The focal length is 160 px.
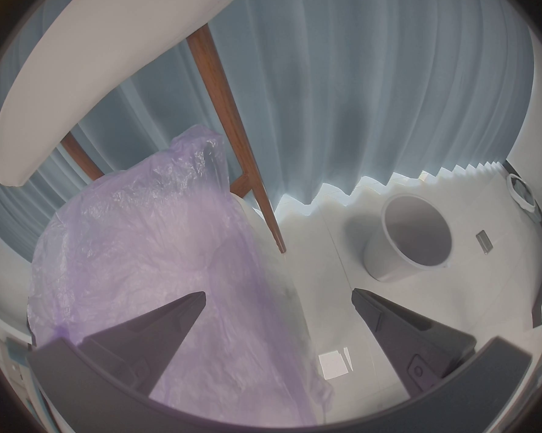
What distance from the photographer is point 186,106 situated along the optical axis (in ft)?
1.07

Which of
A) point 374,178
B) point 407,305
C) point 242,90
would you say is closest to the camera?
point 242,90

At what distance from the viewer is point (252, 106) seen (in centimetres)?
33.5

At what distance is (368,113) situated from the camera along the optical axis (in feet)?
1.16

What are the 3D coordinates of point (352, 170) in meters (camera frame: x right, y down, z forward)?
(0.312, -0.176, 0.543)

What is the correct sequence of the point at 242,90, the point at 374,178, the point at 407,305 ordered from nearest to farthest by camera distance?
the point at 242,90
the point at 407,305
the point at 374,178

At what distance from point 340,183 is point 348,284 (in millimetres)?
409

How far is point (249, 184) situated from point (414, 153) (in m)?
0.79

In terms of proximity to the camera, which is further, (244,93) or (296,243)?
(296,243)

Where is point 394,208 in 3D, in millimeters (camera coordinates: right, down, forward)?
(373, -24, 396)

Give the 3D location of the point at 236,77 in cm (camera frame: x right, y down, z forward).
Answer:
(-7.6, -29.5, 26.3)

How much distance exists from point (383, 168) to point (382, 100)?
0.975ft

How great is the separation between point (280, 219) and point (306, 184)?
0.657 feet

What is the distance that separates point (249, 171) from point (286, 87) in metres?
0.27

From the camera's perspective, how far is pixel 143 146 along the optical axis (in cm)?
33.0

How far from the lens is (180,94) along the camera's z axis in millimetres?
301

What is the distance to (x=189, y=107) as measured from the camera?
13.09 inches

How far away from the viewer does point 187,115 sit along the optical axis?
33.9 centimetres

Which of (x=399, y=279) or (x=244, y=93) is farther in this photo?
(x=399, y=279)

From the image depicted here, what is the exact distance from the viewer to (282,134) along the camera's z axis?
455 mm

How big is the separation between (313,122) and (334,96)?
144mm

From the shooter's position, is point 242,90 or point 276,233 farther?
point 276,233

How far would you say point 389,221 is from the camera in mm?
446
